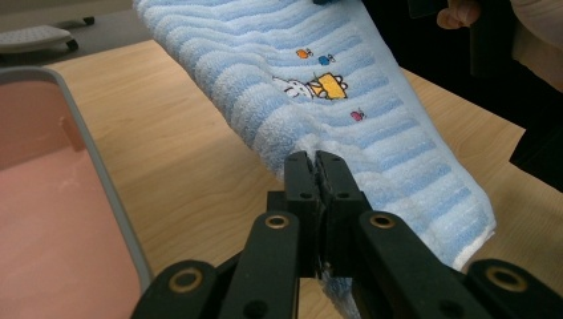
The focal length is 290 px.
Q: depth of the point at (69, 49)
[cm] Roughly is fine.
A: 155 centimetres
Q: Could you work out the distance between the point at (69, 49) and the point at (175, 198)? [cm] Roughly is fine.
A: 178 centimetres
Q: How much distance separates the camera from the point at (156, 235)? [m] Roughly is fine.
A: 0.24 metres
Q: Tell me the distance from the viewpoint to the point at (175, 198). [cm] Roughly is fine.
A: 27 centimetres
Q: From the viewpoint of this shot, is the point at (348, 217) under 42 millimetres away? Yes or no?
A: no
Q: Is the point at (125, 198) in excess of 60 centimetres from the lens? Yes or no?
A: no
